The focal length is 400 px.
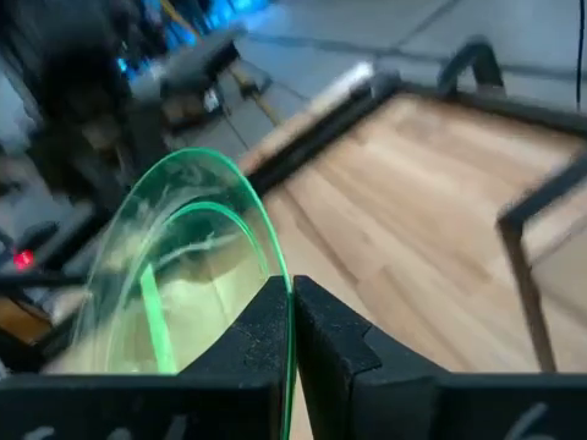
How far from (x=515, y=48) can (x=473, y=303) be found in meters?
2.283

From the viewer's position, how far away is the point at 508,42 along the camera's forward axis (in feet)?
7.292

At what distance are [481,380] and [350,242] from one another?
0.419m

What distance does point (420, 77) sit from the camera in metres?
0.588

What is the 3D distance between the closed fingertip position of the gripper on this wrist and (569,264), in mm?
121

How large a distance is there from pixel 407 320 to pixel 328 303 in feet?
0.942

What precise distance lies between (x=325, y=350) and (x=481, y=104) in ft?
1.626

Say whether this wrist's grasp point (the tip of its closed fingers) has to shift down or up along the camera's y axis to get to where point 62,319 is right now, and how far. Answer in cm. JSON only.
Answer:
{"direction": "down", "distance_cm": 14.8}

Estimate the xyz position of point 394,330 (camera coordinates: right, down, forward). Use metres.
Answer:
(0.086, 0.095, 0.349)

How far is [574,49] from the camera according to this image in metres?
1.895

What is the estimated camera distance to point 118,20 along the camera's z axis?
227mm

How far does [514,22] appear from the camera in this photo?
2.321 m

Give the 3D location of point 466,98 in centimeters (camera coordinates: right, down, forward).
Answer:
(21.0, -14.9, 50.7)

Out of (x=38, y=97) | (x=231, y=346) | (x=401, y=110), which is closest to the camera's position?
(x=231, y=346)

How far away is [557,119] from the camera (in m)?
0.409

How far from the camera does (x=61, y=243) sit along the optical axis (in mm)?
791

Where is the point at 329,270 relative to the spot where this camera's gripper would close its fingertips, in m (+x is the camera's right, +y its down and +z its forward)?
(0.038, 0.036, 0.329)

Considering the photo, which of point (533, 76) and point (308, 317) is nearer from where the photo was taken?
point (308, 317)

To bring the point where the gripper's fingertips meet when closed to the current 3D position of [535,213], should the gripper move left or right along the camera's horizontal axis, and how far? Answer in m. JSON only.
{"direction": "right", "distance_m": 0.087}

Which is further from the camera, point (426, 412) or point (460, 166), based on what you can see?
point (460, 166)

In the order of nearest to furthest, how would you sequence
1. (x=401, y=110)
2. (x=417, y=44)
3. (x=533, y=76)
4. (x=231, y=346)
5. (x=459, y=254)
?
(x=231, y=346) → (x=459, y=254) → (x=401, y=110) → (x=533, y=76) → (x=417, y=44)

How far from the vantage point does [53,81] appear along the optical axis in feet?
0.748

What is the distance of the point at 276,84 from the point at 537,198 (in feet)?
12.081

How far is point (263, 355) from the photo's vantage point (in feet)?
0.205

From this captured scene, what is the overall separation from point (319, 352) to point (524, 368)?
0.267 m

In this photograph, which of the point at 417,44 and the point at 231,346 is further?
the point at 417,44

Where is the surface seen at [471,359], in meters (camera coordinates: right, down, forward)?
(0.130, 0.103, 0.303)
